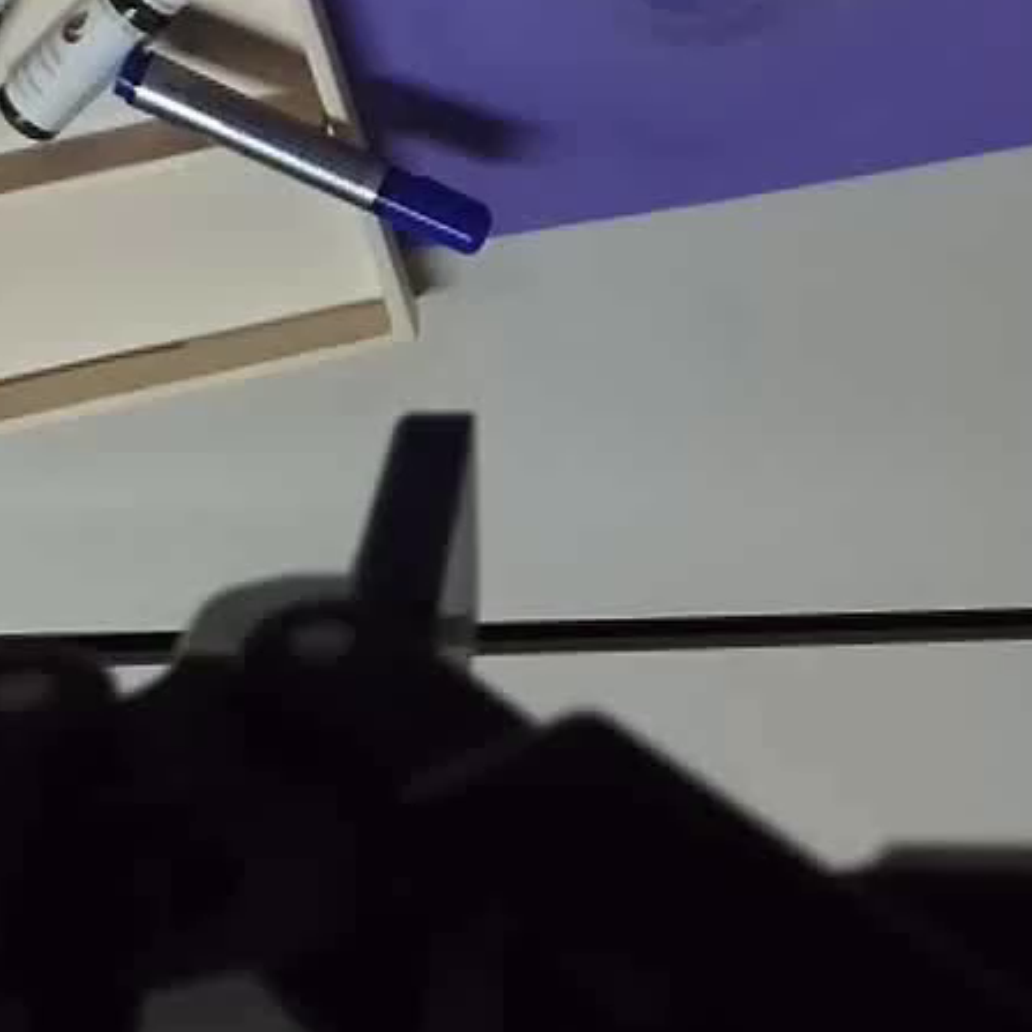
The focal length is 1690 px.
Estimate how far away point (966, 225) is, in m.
0.646
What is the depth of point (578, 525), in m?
0.705
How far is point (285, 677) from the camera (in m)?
0.111
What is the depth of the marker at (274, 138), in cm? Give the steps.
Actual size ≈ 12.9 cm
Edges: (122, 65), (486, 240)
Size in pixels = √((486 - 122)² + (240 - 65)²) = 404 px
Depth = focal length · actual size / size in pixels = 1690 · 12.9 / 404 = 54.0 cm
